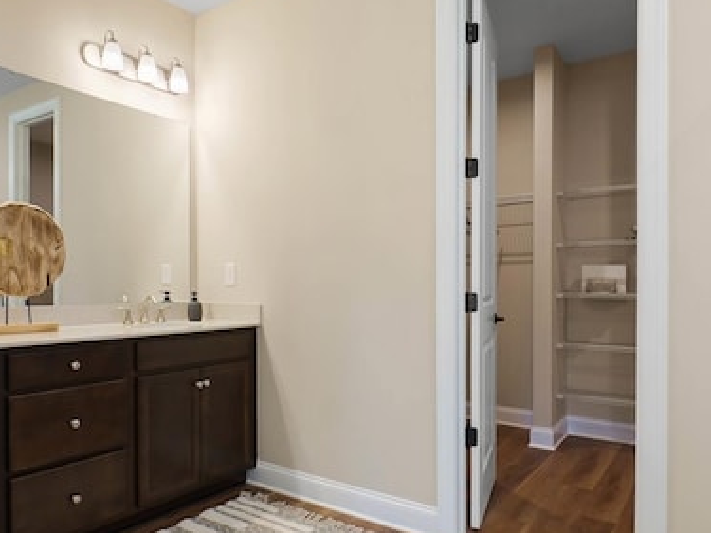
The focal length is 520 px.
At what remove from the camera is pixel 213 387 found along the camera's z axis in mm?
2525

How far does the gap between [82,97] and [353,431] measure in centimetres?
210

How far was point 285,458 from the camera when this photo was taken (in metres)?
2.65

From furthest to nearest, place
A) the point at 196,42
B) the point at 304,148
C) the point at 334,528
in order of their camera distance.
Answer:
the point at 196,42 > the point at 304,148 > the point at 334,528

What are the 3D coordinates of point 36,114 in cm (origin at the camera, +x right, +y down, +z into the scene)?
(-146, -69, 242)

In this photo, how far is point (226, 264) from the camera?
9.61 ft

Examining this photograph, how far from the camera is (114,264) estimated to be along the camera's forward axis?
2.69 meters

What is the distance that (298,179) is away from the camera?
2648mm

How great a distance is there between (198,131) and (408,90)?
1414 millimetres

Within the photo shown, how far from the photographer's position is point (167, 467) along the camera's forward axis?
2.28m

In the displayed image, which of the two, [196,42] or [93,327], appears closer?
[93,327]

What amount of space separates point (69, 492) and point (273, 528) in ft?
2.75

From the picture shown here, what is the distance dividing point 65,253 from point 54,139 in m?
0.54

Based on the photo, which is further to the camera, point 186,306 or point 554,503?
point 186,306

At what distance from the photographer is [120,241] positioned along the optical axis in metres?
2.73

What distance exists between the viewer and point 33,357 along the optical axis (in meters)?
1.87

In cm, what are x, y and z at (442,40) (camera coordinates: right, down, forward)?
(36, -92, 220)

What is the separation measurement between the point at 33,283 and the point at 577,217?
11.3ft

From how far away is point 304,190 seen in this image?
8.61 feet

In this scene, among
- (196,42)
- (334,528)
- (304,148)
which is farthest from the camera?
(196,42)

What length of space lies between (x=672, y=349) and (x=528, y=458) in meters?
1.75

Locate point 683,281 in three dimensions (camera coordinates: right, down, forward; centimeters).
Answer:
(106, 5, 170)
